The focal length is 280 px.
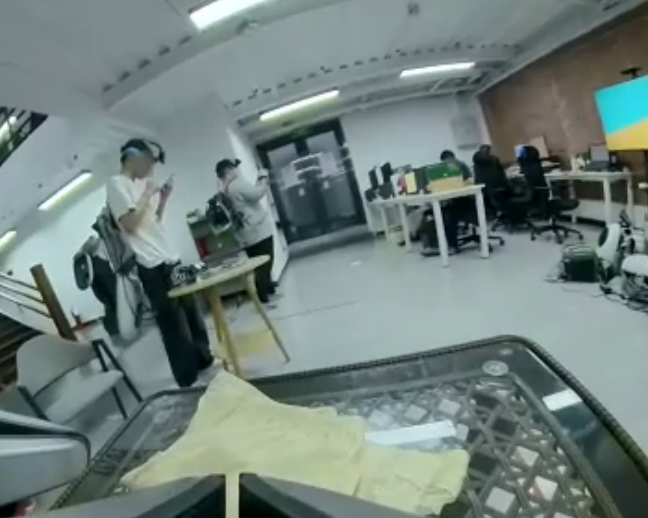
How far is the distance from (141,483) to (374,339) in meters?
1.80

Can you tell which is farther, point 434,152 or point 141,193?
point 434,152

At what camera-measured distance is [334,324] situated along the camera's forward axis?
88.02 inches

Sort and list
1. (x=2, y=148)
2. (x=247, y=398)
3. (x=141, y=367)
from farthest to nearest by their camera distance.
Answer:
1. (x=2, y=148)
2. (x=141, y=367)
3. (x=247, y=398)

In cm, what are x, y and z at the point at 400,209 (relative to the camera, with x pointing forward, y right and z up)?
(407.1, 104.7, 67.7)

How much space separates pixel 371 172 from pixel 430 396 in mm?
5732

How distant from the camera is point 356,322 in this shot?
2.19 meters

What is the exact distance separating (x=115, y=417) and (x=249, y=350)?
1092mm

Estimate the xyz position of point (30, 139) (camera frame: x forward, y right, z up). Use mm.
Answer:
(2254, -3297, 1790)

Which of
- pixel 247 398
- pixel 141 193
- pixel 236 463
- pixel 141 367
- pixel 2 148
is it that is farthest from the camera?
pixel 2 148

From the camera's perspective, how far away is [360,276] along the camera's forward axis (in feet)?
11.39

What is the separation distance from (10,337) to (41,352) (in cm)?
288.9

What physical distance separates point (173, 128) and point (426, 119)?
474.7 centimetres

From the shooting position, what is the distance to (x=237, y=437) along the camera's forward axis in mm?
249

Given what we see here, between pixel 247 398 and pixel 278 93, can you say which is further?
pixel 278 93

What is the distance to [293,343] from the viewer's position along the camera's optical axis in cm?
204.2

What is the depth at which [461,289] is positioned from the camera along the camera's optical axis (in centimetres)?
243.7

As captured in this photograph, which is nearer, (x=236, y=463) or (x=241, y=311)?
(x=236, y=463)

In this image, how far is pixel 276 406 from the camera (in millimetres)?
302

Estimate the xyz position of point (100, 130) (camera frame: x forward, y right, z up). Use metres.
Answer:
(2.691, -2.476, 1.752)

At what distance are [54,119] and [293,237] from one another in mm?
4682

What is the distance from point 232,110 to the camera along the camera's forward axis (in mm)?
4334

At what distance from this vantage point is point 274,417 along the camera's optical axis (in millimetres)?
283
